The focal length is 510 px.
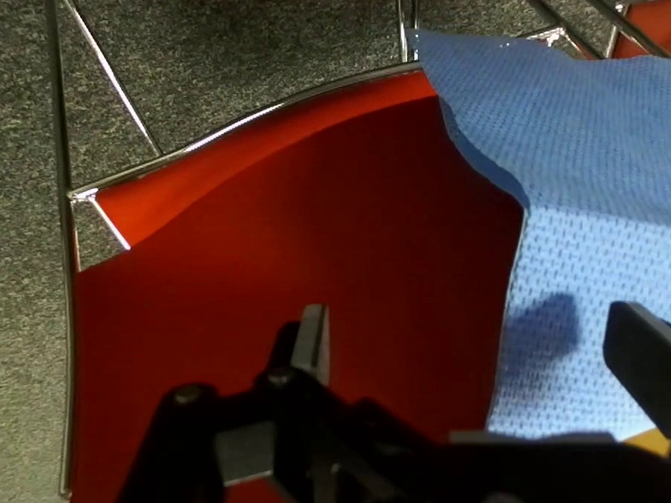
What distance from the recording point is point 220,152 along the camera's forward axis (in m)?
0.44

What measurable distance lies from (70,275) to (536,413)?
340 millimetres

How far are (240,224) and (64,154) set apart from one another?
0.752ft

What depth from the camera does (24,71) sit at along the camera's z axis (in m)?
0.74

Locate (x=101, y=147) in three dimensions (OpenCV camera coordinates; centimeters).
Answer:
(-38.7, -17.4, 86.8)

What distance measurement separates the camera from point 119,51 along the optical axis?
76.3cm

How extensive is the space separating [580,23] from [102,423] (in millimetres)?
1058

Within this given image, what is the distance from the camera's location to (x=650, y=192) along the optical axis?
0.652 ft

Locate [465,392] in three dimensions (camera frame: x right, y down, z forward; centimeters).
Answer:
(5.4, 5.9, 20.8)

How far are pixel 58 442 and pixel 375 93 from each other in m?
1.53

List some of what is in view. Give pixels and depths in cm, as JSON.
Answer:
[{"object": "red chair", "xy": [309, 234], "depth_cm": 30.1}, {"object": "blue cloth", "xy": [643, 138], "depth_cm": 24.2}]

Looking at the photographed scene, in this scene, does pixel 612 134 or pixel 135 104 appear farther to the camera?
pixel 135 104

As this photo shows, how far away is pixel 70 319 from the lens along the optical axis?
360 mm

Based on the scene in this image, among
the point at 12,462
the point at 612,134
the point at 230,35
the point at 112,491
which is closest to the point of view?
the point at 612,134

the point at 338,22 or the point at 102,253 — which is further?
the point at 102,253

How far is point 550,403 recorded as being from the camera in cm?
16.6

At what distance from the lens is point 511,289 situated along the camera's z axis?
6.26 inches

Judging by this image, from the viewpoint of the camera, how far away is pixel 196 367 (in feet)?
0.93
